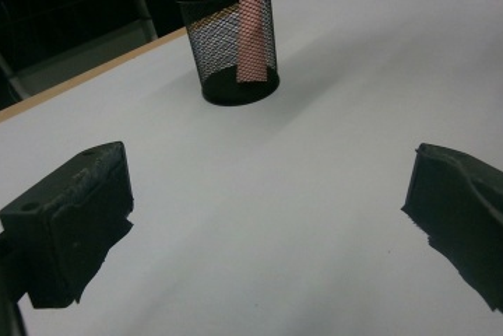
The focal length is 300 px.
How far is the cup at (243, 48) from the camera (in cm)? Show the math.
True size: about 7.6 cm
Edges: (193, 54), (273, 46)
Size in pixels = sqrt((273 - 193)^2 + (54 - 46)^2) = 80 px
Depth = focal length * true size / size in pixels = 300 * 7.6 / 80 = 28.5 cm
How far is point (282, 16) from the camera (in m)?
0.495
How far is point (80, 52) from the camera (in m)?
1.561
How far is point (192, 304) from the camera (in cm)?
15.3
